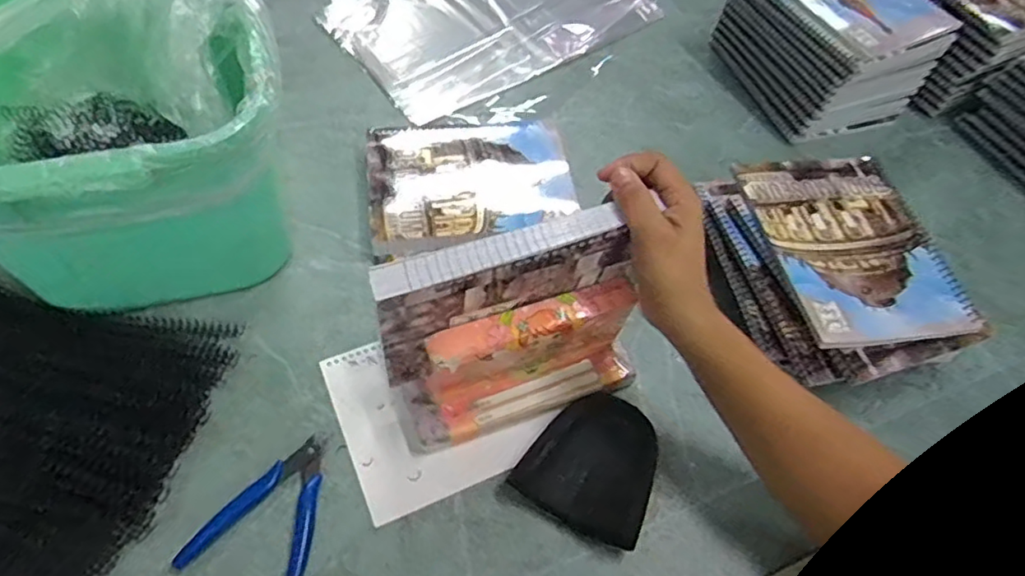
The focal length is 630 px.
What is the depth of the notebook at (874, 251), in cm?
55.1
